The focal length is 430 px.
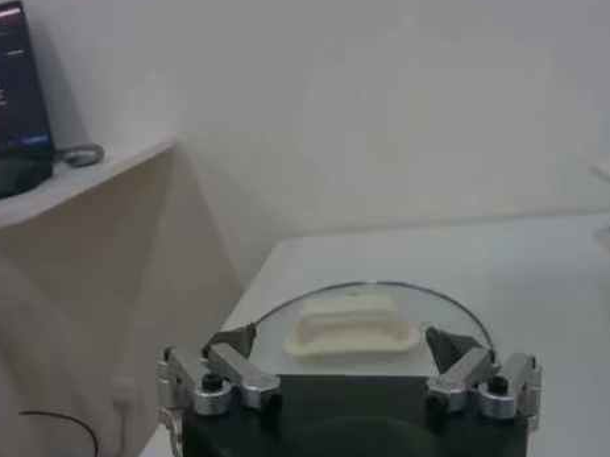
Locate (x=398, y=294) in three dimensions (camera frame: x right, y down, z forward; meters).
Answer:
(0.117, 0.082, 0.535)

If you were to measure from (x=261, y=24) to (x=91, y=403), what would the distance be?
3.224 ft

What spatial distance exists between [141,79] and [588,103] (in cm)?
68.6

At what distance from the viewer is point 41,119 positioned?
0.750 meters

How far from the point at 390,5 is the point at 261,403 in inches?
23.64

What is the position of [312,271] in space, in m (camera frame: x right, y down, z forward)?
(0.013, 0.063, 0.635)

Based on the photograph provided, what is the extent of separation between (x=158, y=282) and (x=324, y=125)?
47.1 cm

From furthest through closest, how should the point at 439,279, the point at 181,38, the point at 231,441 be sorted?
1. the point at 181,38
2. the point at 439,279
3. the point at 231,441

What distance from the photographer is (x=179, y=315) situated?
0.911m

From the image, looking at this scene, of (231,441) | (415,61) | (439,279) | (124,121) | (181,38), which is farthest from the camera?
(124,121)

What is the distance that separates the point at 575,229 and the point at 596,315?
19.9 cm

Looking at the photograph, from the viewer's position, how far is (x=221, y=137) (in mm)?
735

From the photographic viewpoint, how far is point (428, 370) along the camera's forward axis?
1.350 feet

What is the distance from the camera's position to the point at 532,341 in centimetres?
41.8

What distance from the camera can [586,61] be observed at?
56.4cm

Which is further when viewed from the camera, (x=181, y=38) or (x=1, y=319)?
(x=1, y=319)

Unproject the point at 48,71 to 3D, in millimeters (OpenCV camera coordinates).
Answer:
(-444, -271, 767)

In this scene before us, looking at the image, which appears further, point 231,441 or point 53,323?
point 53,323

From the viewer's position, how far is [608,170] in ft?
0.945

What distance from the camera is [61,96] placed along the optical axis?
779mm

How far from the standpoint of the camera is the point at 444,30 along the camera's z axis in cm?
59.4

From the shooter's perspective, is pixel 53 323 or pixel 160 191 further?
pixel 53 323

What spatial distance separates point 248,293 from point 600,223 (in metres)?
0.508
